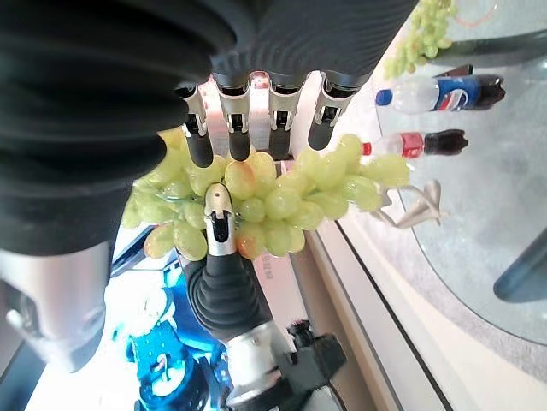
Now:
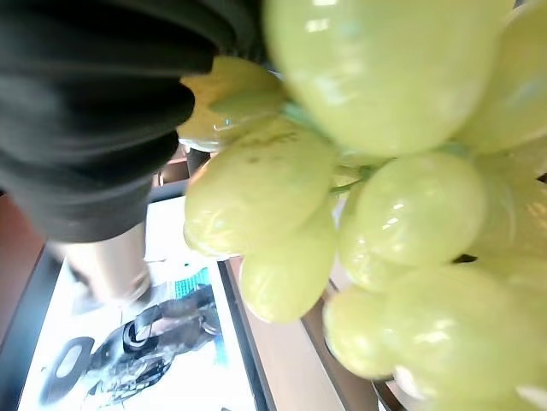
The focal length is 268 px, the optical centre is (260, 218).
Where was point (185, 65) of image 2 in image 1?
on the gripper
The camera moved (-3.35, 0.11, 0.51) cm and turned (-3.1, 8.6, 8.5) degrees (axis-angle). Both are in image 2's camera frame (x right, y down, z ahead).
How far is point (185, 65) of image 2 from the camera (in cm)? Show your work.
Match in image 1: it moves with the camera, so can't triangulate
Depth by eye ≈ 5.2 cm
